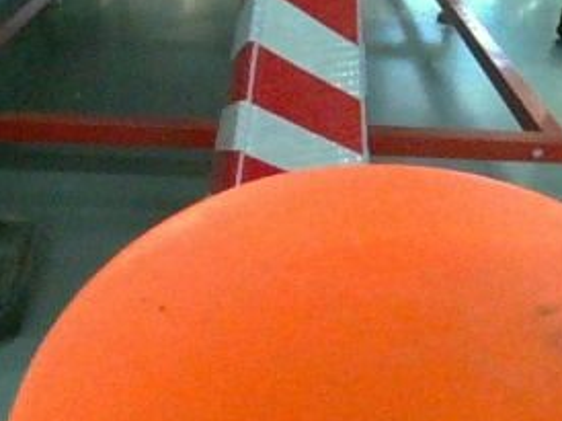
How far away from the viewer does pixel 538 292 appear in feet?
0.25

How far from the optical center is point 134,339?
76 millimetres

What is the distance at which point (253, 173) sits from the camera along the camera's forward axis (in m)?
1.02

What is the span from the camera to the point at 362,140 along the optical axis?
103.7 cm

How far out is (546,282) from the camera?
0.251ft

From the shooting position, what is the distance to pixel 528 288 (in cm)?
7.6

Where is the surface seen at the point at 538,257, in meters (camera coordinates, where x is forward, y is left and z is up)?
(0.078, -0.024, -0.004)

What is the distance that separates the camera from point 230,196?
0.287 feet

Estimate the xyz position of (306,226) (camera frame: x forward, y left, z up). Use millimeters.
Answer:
(82, -2, -2)

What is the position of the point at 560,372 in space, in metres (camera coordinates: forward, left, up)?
(0.072, -0.024, -0.014)

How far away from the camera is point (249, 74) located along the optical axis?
991 mm

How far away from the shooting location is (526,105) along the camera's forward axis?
61.66 inches
